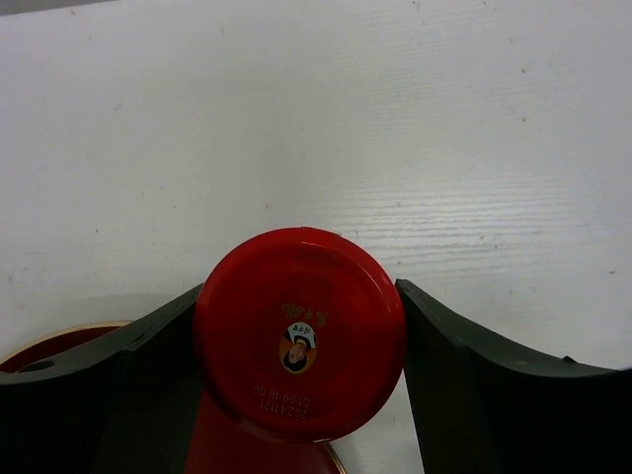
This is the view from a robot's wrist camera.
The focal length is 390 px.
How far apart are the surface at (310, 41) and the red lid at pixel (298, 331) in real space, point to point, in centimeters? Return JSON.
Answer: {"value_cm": 22.3}
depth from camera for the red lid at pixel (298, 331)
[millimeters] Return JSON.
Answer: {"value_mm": 112}
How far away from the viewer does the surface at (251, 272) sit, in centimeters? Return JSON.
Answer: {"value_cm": 11.3}
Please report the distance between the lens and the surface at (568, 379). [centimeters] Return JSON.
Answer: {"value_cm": 4.5}
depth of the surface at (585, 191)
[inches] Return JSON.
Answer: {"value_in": 9.5}
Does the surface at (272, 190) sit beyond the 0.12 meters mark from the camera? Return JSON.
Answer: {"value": true}
